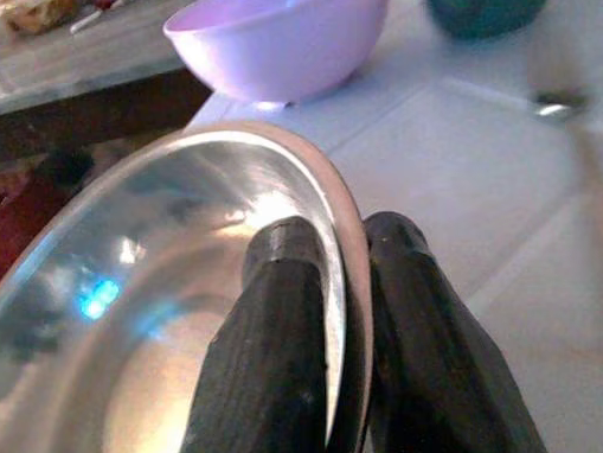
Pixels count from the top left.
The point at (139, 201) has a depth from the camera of 161 millimeters.
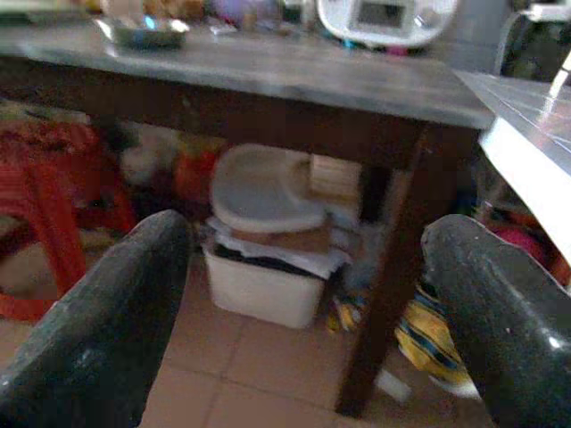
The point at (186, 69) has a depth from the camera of 431 millimeters.
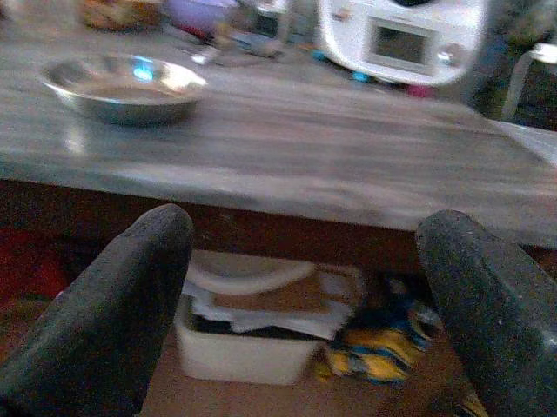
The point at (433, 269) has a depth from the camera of 93 millimeters.
